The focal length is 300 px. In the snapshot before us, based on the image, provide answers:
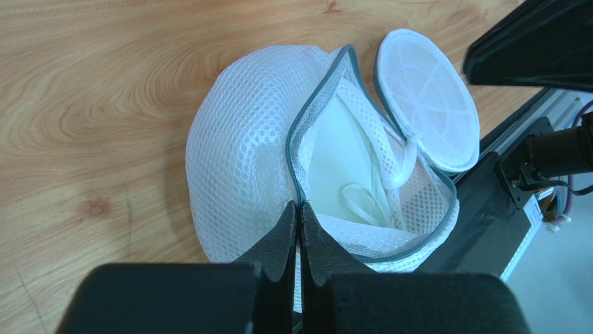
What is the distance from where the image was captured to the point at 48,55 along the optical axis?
16.9 centimetres

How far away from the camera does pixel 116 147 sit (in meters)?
0.179

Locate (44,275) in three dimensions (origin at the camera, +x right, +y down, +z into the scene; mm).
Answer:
(-131, 54, 152)

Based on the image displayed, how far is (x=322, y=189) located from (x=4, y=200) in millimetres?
175

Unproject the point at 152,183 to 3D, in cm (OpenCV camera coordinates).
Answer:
(-9.2, 0.8, 18.5)

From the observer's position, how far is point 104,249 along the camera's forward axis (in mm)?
167

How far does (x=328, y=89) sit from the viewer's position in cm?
15.9

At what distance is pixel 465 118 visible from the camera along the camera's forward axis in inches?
13.34

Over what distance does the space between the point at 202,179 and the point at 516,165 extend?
418mm

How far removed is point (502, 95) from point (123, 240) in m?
0.509

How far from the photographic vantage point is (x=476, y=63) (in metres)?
0.117

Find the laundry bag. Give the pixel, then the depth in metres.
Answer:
[236,160], 0.148 metres

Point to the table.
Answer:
(104,83)

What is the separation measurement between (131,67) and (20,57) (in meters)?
0.053

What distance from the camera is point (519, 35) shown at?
0.107 meters

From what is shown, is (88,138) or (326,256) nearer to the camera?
(326,256)

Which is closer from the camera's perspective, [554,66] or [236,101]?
[554,66]

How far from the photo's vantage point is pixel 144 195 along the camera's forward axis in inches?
7.17

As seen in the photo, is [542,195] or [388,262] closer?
[388,262]
